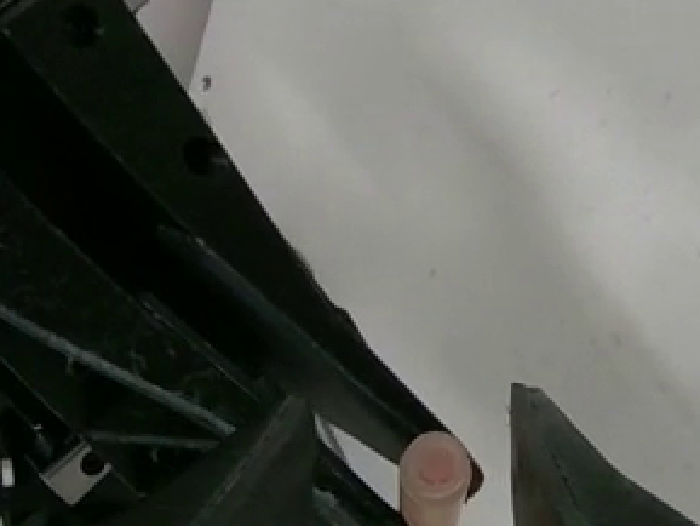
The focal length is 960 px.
Input: How far into the scene is the spot at pixel column 303, row 78, counting from the camera? Tell me briefly.
Output: 52.7 cm, roughly.
Input: At what distance from the camera does the spot at pixel column 643, row 265 appear? Tell me briefly.
Output: Somewhere near 30.0 cm.
Input: How far from the spot at pixel column 512, row 6 is the spot at pixel column 458, row 100? Tell me briefly.
Output: It's about 4.7 cm.
